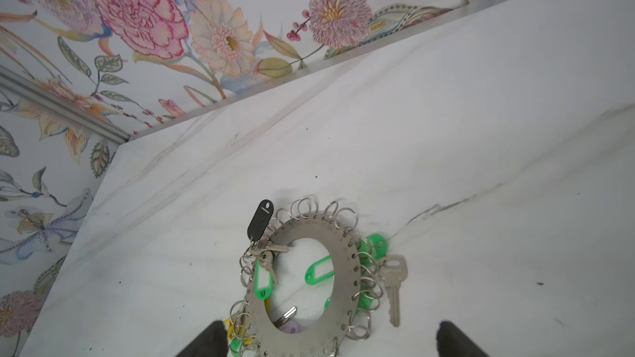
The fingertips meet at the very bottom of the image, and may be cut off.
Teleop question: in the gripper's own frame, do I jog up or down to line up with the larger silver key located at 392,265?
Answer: Go down.
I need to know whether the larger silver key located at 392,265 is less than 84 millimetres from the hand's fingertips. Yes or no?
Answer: No.
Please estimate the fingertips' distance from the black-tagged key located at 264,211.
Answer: Close to 200 millimetres.
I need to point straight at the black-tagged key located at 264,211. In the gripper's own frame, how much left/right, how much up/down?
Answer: You'd move 73 millimetres left and 47 millimetres down.
